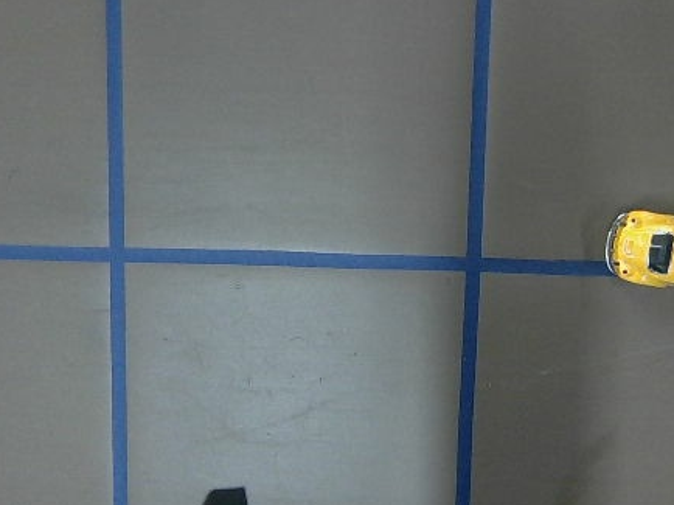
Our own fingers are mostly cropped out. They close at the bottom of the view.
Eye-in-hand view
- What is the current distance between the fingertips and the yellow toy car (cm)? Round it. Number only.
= 33
